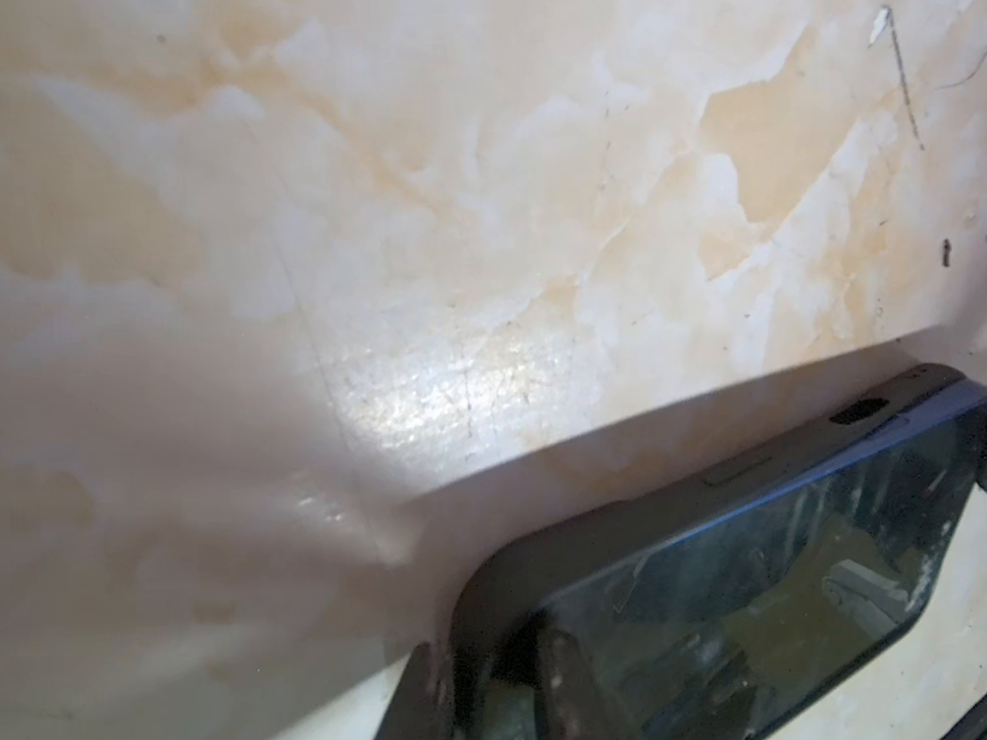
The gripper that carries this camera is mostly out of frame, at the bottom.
Please say if the dark phone case at 761,460 is on the left or right of the tool. Tell me briefly.
=> I'm going with right.
fingertips to the dark phone case at 761,460, forward component along the gripper's axis only (centimeters)? Roughly is fine. Tell me briefly.
=> Still 4 centimetres.
